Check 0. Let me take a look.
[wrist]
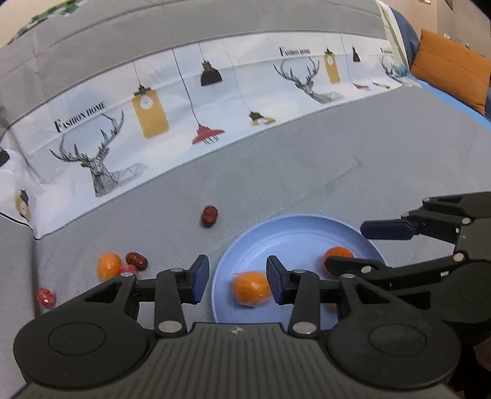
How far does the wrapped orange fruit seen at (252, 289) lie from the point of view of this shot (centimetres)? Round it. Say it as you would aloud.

Twenty-two centimetres

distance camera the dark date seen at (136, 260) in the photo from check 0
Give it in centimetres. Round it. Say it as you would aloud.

Twenty-eight centimetres

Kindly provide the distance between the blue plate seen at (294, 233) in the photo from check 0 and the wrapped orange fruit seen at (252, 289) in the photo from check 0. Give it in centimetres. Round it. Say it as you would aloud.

Ten centimetres

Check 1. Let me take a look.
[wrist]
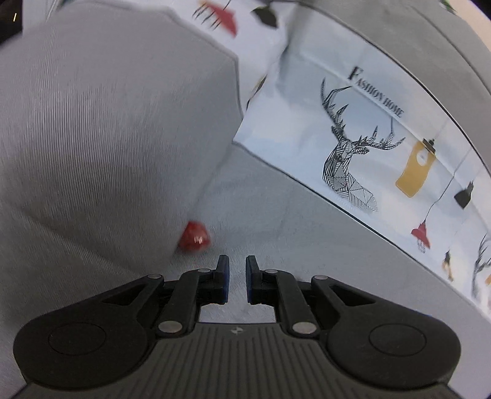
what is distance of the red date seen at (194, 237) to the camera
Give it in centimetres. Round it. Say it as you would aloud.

Twenty-two centimetres

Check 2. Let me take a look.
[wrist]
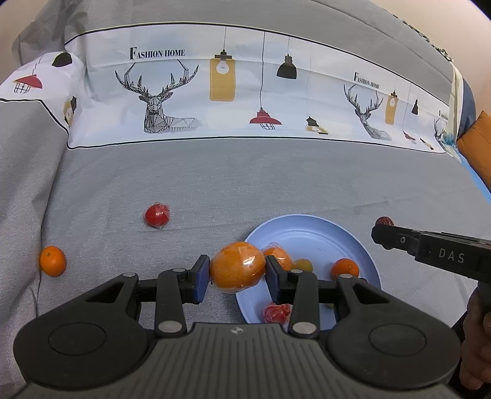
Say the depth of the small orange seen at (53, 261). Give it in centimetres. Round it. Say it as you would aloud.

Twenty centimetres

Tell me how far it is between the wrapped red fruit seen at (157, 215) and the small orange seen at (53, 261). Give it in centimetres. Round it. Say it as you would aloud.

Fifteen centimetres

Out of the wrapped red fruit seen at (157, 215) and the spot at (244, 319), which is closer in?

The spot at (244, 319)

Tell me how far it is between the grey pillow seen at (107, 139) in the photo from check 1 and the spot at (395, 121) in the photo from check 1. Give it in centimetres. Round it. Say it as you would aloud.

Forty-four centimetres

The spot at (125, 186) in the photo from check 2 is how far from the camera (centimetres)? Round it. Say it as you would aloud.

Thirty-three centimetres

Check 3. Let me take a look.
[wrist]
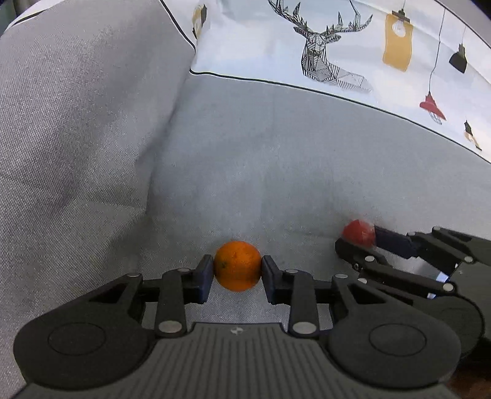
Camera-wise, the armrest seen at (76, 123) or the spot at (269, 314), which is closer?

The armrest seen at (76, 123)

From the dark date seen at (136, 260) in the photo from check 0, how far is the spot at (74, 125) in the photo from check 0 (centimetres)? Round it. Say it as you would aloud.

Thirty-six centimetres

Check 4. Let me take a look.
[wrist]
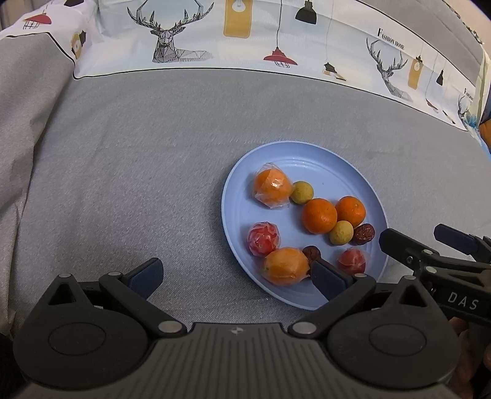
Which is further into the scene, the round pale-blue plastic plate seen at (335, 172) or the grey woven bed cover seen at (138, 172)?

The round pale-blue plastic plate

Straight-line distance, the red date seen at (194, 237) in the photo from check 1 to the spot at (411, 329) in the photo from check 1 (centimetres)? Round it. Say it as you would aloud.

Nineteen centimetres

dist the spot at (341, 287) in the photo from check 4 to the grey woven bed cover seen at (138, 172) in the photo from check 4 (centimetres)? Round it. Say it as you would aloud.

Twenty-four centimetres

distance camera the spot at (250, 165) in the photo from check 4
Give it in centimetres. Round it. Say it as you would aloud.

Twenty-six centimetres

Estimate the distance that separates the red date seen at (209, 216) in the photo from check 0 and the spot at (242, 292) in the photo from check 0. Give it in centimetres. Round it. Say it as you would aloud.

Thirteen centimetres

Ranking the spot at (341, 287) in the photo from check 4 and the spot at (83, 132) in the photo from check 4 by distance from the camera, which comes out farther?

The spot at (83, 132) in the photo from check 4

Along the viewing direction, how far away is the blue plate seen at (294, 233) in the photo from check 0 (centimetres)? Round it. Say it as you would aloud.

Twenty-nine centimetres

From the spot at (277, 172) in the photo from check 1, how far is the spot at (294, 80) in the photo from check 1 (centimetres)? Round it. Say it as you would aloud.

Eighteen centimetres

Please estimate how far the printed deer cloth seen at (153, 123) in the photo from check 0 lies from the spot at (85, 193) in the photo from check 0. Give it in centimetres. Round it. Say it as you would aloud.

Twenty-two centimetres

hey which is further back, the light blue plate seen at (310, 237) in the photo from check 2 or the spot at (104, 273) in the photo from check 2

The light blue plate seen at (310, 237) in the photo from check 2

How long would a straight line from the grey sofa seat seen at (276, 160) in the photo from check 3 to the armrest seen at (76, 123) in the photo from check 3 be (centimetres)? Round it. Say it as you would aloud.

Eighteen centimetres

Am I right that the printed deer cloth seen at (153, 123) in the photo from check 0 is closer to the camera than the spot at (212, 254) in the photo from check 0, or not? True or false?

False

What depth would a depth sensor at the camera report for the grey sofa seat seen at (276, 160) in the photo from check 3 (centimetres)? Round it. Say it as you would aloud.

Twenty-three centimetres

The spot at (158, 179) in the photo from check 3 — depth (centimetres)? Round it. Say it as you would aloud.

Twenty-two centimetres

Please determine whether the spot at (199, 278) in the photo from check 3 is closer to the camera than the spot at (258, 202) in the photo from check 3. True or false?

True

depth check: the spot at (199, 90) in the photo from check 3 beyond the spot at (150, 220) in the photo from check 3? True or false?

True

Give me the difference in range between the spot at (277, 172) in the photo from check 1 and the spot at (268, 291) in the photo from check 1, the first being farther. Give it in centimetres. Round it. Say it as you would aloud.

Twenty-two centimetres

